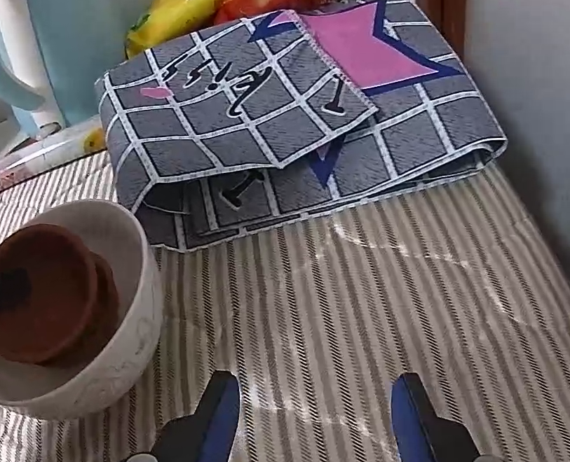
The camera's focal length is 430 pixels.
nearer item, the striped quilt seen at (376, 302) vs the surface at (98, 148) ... the striped quilt seen at (376, 302)
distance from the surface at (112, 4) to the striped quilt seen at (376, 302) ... 15.4 inches
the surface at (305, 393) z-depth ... 7.7 inches
